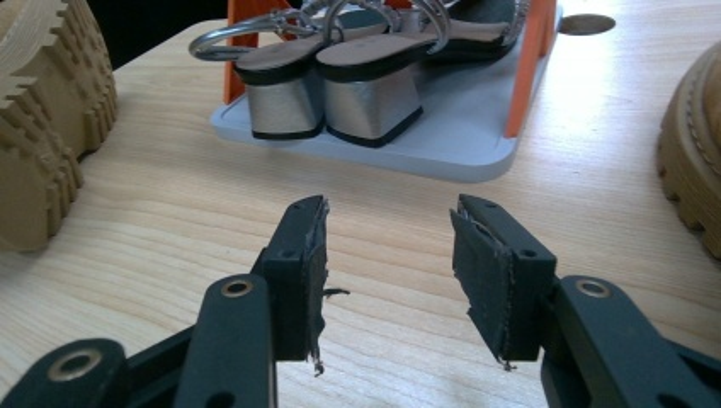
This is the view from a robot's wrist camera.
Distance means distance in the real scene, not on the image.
The point at (347,315) lies at a distance from the point at (198,133) of about 23.1 centimeters.
Ranking the point at (337,298) and the point at (198,133) by depth, the farther comes out as the point at (198,133).
Looking at the point at (476,266) and the point at (682,140), what sits nearer the lens is the point at (476,266).
Comparing how far the point at (347,315) and the point at (577,123) are from the camera, the nearer is the point at (347,315).
The point at (672,28) lies at roughly 29.4 centimeters from the camera.
The direct distance between the point at (337,298) and the point at (476,266) works out to 9.8 centimeters.
